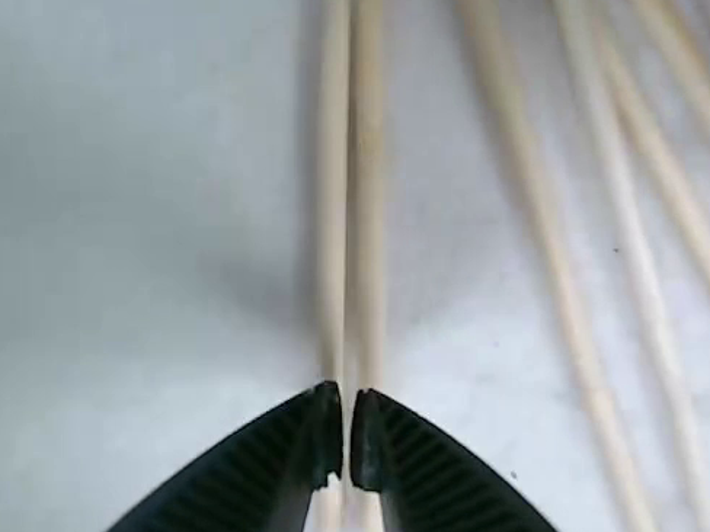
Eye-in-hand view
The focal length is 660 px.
How far does pixel (544, 54) lie from the point of view of this shot? Answer: Somewhere near 15.4 centimeters.
What distance is pixel (168, 266) from the camera at? Answer: Estimated at 15.5 centimeters.
Please give distance of pixel (613, 182) from pixel (611, 410). Answer: Somewhere around 6.1 centimeters.
How distant is pixel (544, 54) from pixel (168, 266)? Answer: It's about 10.0 centimeters.
For this image, determine the depth of pixel (656, 300). Answer: It's about 16.8 centimeters away.
How far into the scene is pixel (127, 278), counting from the camera? Answer: About 15.4 centimeters.
How far off is pixel (611, 410) from whoever took this picture? Answer: Pixel (611, 410) sits about 17.6 centimeters away.
Give the depth of pixel (531, 212) relative to the camera. Answer: Approximately 16.1 centimeters.
